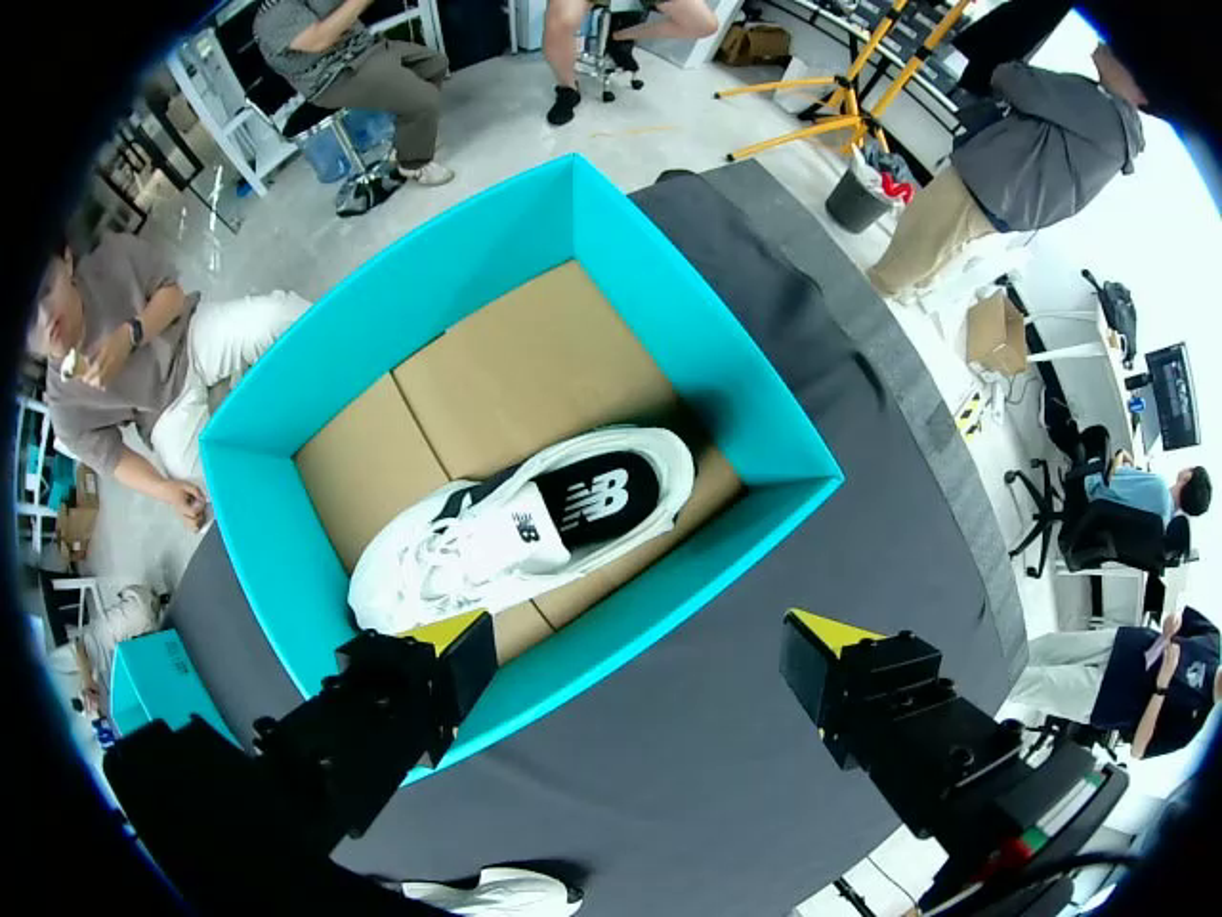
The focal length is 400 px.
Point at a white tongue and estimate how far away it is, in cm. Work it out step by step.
Location: (516, 533)
Edge pixels: (492, 506), (523, 570)
Apparent size = √((523 - 492)² + (570 - 506)²) = 71 px
Actual size ≈ 4.3 cm
Depth = focal length × actual size / apparent size = 400 × 4.3 / 71 = 24.2 cm
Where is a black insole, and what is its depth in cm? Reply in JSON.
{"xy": [600, 495], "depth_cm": 29.1}
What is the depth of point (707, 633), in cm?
34.2
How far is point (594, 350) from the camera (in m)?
0.35
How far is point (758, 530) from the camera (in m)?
0.23
